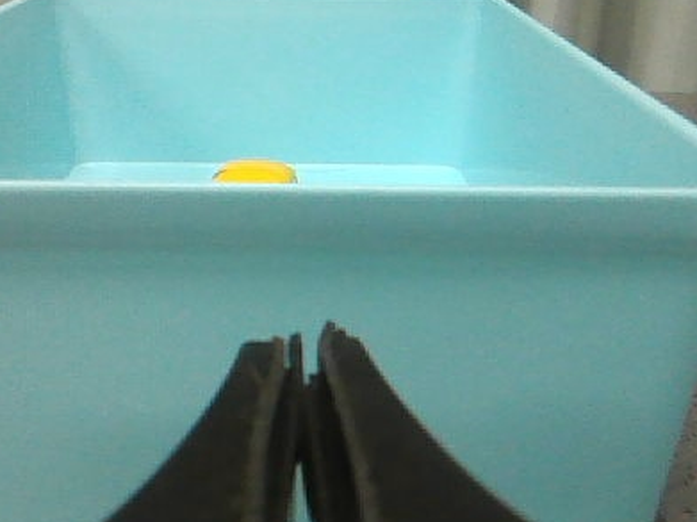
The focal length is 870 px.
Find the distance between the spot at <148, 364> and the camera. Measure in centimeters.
20.0 cm
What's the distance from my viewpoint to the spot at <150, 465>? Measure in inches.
8.4 in
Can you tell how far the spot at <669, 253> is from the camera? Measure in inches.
7.5 in
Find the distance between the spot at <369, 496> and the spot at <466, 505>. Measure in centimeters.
0.8 cm
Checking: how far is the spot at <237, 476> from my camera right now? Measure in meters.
0.083 m
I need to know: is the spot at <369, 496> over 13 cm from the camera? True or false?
false
